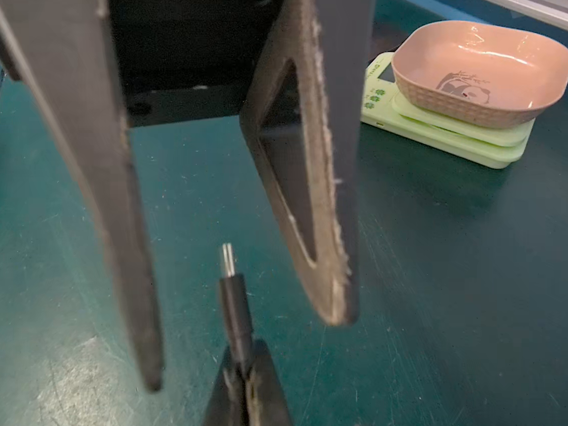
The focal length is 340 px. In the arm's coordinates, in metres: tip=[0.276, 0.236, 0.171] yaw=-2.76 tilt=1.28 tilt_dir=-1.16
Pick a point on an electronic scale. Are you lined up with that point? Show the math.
Electronic scale: pixel (451, 143)
Where the gripper would land if lowered vertically: (241, 368)
Error right in the image ≈ 0.197 m
Error up in the image ≈ 0.233 m
Image right, in the arm's axes = (cos(yaw), sin(yaw)) = (cos(-2.76), sin(-2.76)) = (-0.928, -0.372)
Image up, in the arm's axes = (-sin(yaw), cos(yaw)) = (0.372, -0.928)
Move = error right * image right + error up * image up = 0.197 * (-0.928, -0.372) + 0.233 * (0.372, -0.928) = (-0.096, -0.290) m
New position = tip + move = (0.276, 0.236) + (-0.096, -0.290) = (0.180, -0.054) m
Distance to move = sqrt((-0.096)^2 + (-0.290)^2) = 0.305 m
Lined up (within 0.02 m)? 0.305 >= 0.02, so no
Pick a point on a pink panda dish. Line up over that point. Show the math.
Pink panda dish: pixel (483, 70)
Where the gripper would land if lowered vertically: (241, 368)
Error right in the image ≈ 0.262 m
Error up in the image ≈ 0.320 m
Image right, in the arm's axes = (cos(yaw), sin(yaw)) = (cos(-2.76), sin(-2.76)) = (-0.928, -0.372)
Image up, in the arm's axes = (-sin(yaw), cos(yaw)) = (0.372, -0.928)
Move = error right * image right + error up * image up = 0.262 * (-0.928, -0.372) + 0.320 * (0.372, -0.928) = (-0.124, -0.394) m
New position = tip + move = (0.276, 0.236) + (-0.124, -0.394) = (0.152, -0.158) m
Distance to move = sqrt((-0.124)^2 + (-0.394)^2) = 0.413 m
Lined up before moving (within 0.02 m)? 0.413 >= 0.02, so no
